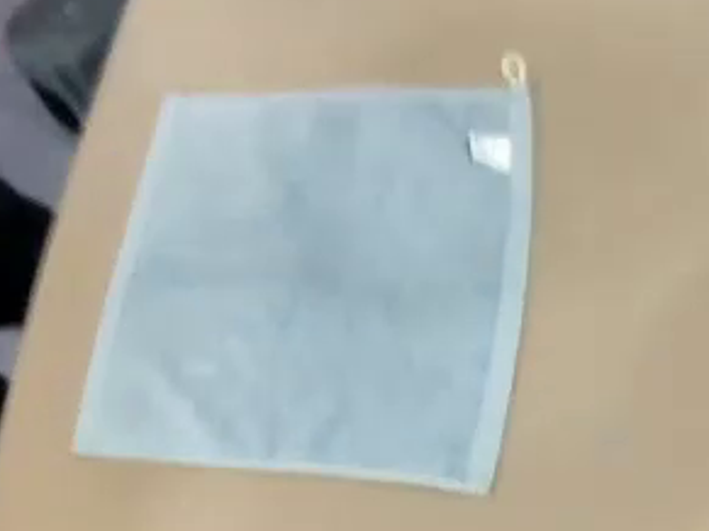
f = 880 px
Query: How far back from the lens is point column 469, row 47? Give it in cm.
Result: 75.7
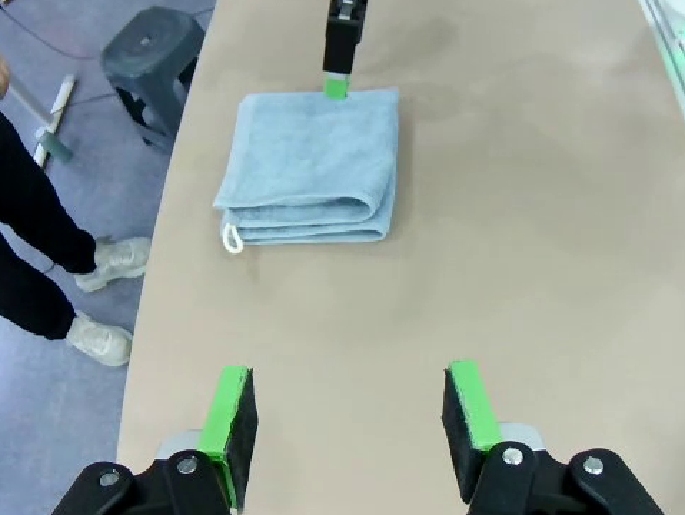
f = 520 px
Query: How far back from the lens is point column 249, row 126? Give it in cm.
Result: 55.9
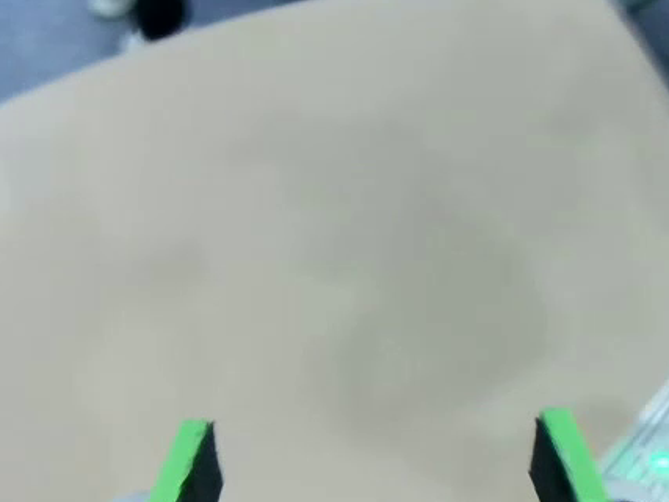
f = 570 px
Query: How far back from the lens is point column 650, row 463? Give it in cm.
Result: 73.0
